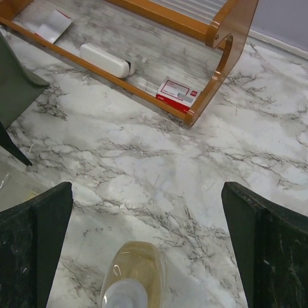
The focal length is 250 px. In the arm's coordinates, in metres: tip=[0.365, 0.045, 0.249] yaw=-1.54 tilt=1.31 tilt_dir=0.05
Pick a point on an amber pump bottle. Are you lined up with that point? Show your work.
Amber pump bottle: pixel (132, 282)
Going straight down, the gripper lands at: (162, 235)
Offset right in the image ≈ -0.016 m
Offset up in the image ≈ -0.054 m
Image right, in the arm's axes = (cos(yaw), sin(yaw)) = (cos(-1.54), sin(-1.54)) = (0.031, -1.000)
Image up, in the arm's axes = (-sin(yaw), cos(yaw)) = (1.000, 0.031)
Move = offset right × image right + offset up × image up = -0.016 × (0.031, -1.000) + (-0.054) × (1.000, 0.031) = (-0.054, 0.014) m
Target = tip + move = (0.365, 0.045) + (-0.054, 0.014) = (0.311, 0.059) m
Length of the move = √((-0.054)² + 0.014²) = 0.056 m
Lined up (within 0.02 m)? 0.056 ≥ 0.02, so no
